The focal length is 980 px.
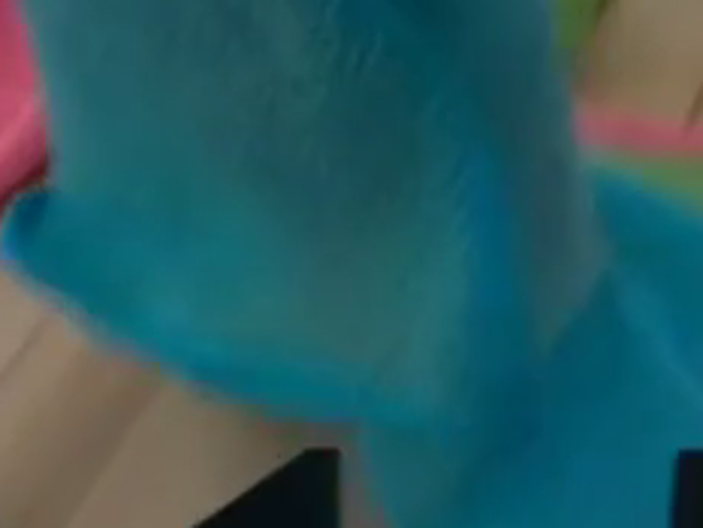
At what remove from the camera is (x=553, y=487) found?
0.220 m

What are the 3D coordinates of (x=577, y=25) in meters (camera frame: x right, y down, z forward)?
(0.077, -0.080, 0.331)

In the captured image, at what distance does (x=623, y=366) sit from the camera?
0.224m

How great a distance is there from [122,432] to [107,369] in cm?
2.3

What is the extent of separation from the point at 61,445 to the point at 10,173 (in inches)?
4.07

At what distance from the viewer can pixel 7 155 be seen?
35.4 centimetres

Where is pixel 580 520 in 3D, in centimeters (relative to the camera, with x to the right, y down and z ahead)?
(5.3, 5.9, 21.7)

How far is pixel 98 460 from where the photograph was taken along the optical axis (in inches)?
11.78

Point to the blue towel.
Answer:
[336, 176]

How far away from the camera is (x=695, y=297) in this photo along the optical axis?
23.1 cm

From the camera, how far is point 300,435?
28.9 cm

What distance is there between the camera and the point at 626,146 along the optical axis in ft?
0.918

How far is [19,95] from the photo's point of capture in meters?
0.373
